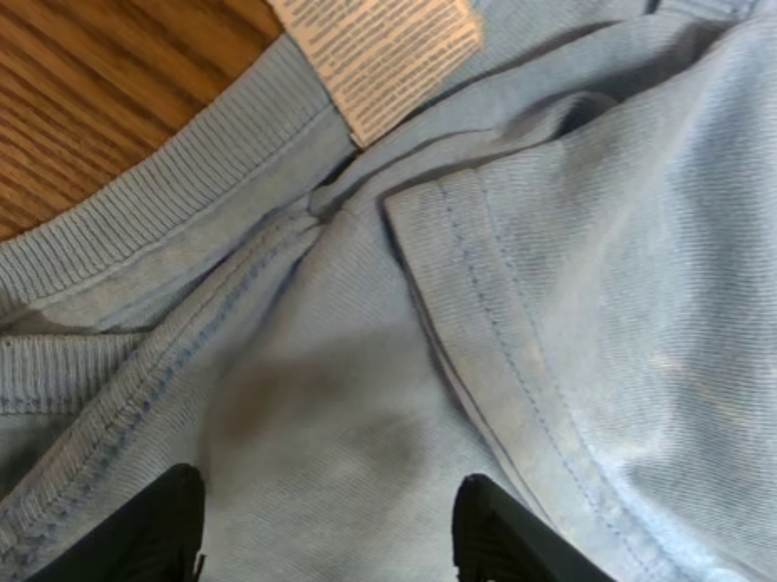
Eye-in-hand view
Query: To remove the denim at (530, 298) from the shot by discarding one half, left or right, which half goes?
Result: right
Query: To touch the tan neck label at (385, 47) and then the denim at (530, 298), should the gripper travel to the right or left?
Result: right
